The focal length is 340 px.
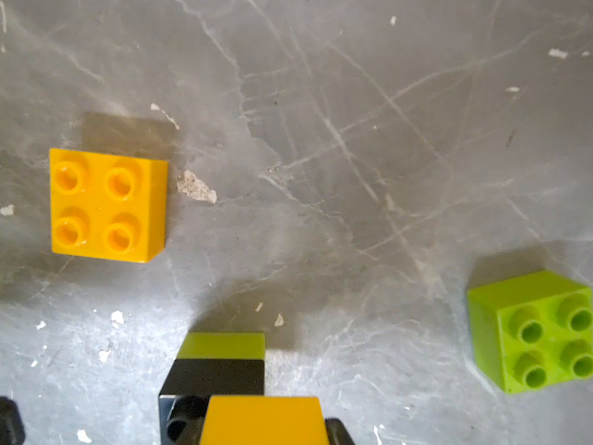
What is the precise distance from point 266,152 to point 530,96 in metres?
0.094

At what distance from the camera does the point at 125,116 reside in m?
0.117

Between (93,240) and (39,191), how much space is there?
1.50 inches

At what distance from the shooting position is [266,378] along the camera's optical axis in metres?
0.137

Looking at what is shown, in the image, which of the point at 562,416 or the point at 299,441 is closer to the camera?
the point at 299,441

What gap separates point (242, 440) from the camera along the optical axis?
0.073 m

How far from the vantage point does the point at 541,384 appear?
0.406ft

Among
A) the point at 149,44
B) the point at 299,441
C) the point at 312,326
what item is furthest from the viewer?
the point at 312,326

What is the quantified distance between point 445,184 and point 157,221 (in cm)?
10.5

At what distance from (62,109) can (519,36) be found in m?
0.161

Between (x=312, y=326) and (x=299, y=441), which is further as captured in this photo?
(x=312, y=326)

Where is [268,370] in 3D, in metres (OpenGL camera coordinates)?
(-0.012, -0.057, -0.136)

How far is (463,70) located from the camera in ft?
0.421

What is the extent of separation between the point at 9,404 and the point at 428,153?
15.2 cm

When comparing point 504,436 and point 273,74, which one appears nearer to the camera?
point 273,74

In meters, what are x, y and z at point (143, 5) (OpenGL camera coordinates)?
(-0.052, 0.068, -0.114)

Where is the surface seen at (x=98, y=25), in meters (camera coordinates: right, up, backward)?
(-0.068, 0.063, -0.113)

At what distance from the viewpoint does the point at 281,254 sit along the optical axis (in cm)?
13.0

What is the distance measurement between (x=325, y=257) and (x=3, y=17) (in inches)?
5.42

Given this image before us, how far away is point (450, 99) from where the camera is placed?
129mm

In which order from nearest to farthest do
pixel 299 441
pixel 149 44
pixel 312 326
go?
pixel 299 441
pixel 149 44
pixel 312 326

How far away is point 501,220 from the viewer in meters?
0.138

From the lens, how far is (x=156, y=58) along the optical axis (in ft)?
0.381
